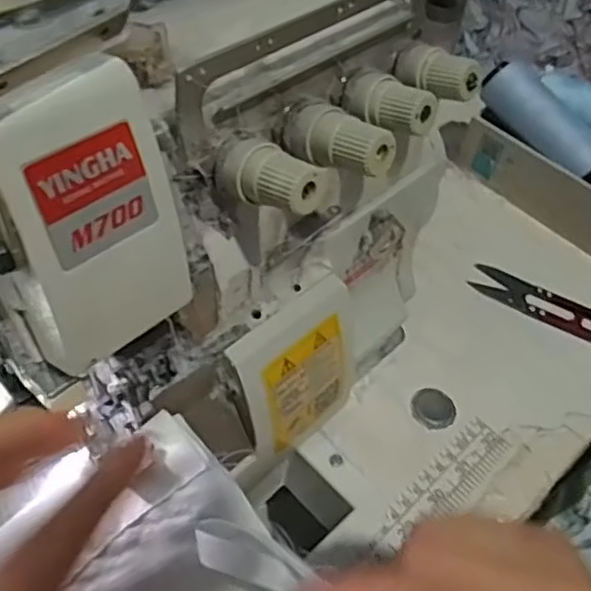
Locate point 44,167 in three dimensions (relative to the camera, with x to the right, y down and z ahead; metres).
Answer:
(-0.064, -0.033, 0.170)

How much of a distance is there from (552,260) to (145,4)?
14.11 inches

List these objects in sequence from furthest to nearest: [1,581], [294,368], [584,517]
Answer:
[584,517] → [294,368] → [1,581]

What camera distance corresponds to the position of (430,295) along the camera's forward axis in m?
0.459

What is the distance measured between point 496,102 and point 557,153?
2.33 inches

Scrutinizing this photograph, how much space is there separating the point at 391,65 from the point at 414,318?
20.4cm

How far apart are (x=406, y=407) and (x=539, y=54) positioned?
1876 millimetres

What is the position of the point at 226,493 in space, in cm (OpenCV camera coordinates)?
(-2.5, 7.2, 24.9)

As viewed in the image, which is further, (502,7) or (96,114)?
(502,7)

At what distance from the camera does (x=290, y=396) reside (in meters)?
0.321

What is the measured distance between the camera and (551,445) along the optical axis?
1.324 ft

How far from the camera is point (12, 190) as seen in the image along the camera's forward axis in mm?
167

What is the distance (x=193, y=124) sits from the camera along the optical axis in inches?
8.81

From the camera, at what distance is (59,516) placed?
6.99 inches

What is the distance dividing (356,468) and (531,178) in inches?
10.44

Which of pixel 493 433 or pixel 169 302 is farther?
pixel 493 433

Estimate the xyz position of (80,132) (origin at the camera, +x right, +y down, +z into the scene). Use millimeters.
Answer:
(-57, -43, 175)

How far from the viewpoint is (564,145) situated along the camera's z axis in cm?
48.2

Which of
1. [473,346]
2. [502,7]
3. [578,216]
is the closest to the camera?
[473,346]

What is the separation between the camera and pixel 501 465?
0.391 m

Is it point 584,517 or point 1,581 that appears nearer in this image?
point 1,581

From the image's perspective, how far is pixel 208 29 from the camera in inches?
10.33

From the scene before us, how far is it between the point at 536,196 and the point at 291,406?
0.955 feet
